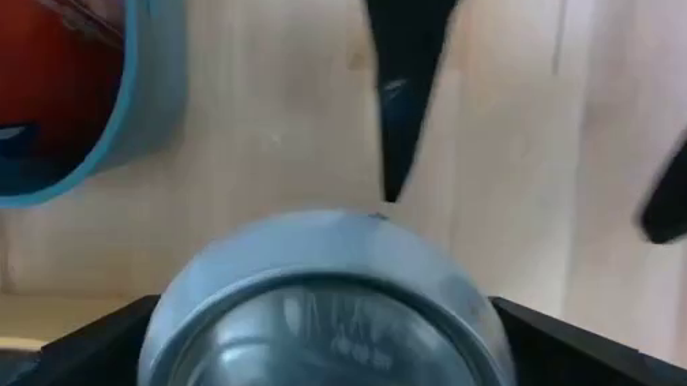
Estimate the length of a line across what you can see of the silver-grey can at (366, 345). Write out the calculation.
Physical size: about 6.6 cm
Edge pixels: (145, 345), (506, 345)
Size in pixels = 506 - 145 = 361 px
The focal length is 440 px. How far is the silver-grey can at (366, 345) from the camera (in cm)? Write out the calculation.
Depth = focal length * physical size / size in pixels = 440 * 6.6 / 361 = 8.0 cm
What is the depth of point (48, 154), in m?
0.178
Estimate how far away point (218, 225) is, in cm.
18.9
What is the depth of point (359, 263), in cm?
7.6
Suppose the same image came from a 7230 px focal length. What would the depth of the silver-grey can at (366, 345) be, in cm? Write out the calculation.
Depth = focal length * physical size / size in pixels = 7230 * 6.6 / 361 = 132.2 cm
